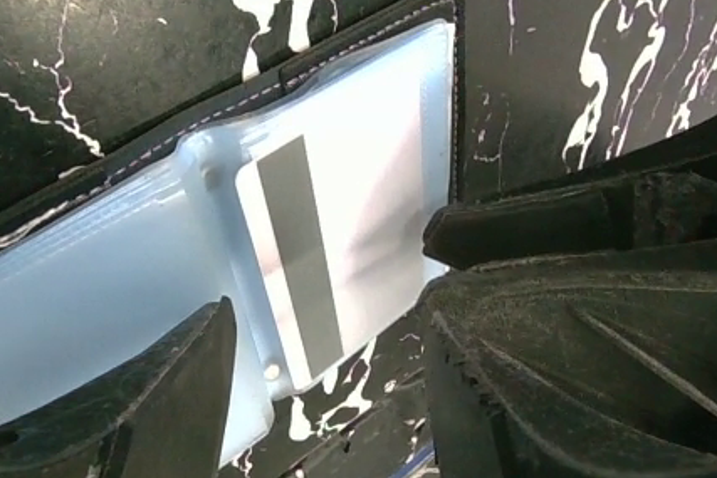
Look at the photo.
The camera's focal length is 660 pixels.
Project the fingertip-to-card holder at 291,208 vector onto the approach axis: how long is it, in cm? 2.2 cm.
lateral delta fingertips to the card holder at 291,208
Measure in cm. 0.8 cm to the left.
